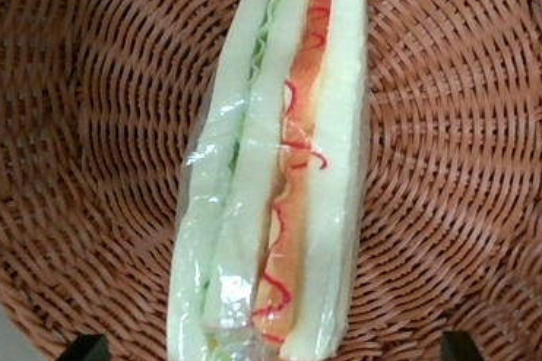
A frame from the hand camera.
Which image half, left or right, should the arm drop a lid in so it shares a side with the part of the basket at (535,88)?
Right
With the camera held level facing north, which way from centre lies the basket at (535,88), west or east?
East
